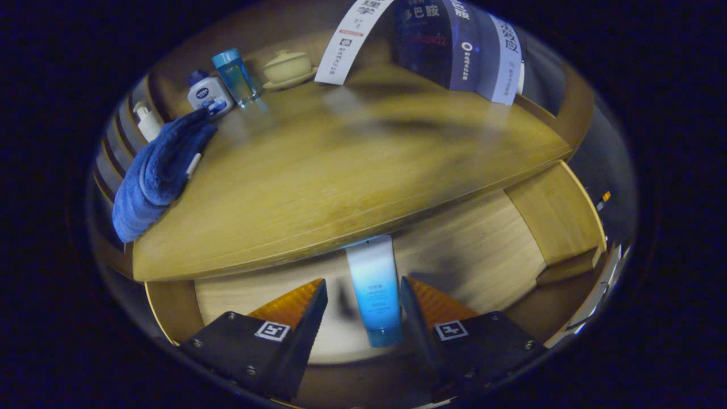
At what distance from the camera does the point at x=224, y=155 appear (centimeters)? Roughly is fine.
Depth: 12 cm.
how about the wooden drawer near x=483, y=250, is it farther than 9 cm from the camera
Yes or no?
yes
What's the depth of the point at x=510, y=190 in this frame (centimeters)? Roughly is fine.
18 cm from the camera.
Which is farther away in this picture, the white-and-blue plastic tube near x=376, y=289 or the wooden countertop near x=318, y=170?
That's the white-and-blue plastic tube.
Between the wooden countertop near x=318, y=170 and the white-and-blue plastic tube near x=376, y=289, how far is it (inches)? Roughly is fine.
That's roughly 5 in.
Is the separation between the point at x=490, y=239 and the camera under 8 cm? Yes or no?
no
